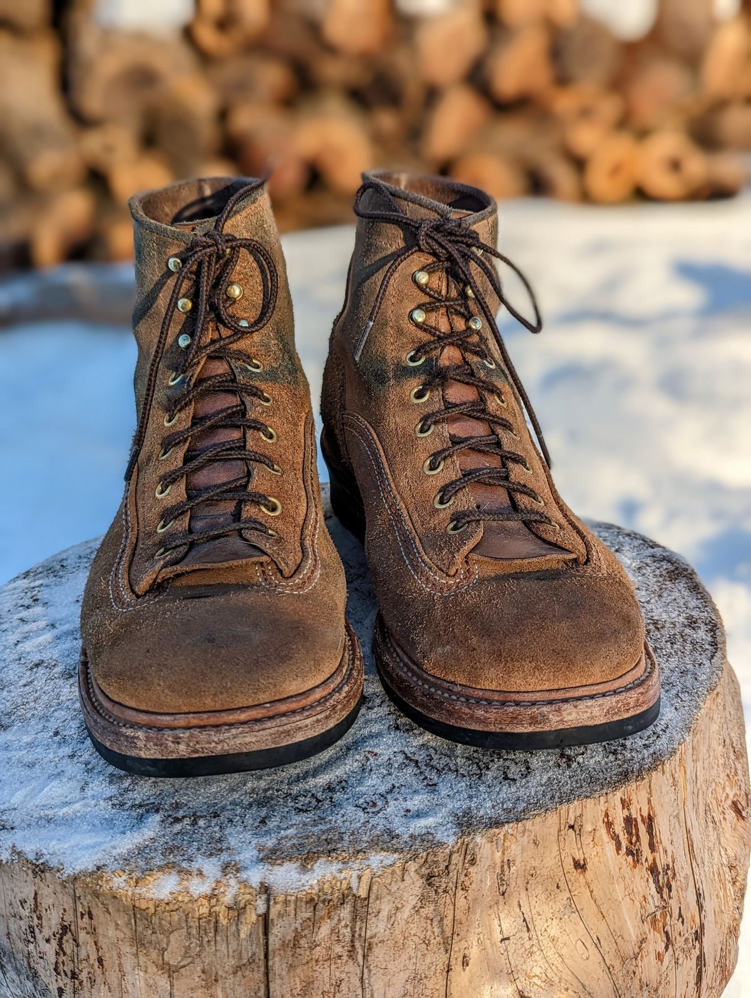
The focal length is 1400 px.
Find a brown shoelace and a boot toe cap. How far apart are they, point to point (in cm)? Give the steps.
Brown shoelace: pixel (213, 307), depth ≈ 67.6 cm
Boot toe cap: pixel (216, 653), depth ≈ 57.8 cm
Offset across the image ≈ 15.7 cm
Depth offset = 67.6 - 57.8 = 9.8 cm
Straight-line distance = sqrt(offset across the image^2 + depth offset^2) = sqrt(15.7^2 + 9.8^2) = 18.5 cm
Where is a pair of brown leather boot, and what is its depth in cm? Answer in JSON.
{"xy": [399, 482], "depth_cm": 67.4}
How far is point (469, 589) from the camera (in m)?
0.617
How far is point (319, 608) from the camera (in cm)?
61.3
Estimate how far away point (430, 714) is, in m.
0.607
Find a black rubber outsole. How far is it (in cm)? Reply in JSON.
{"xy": [524, 737], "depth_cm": 59.0}
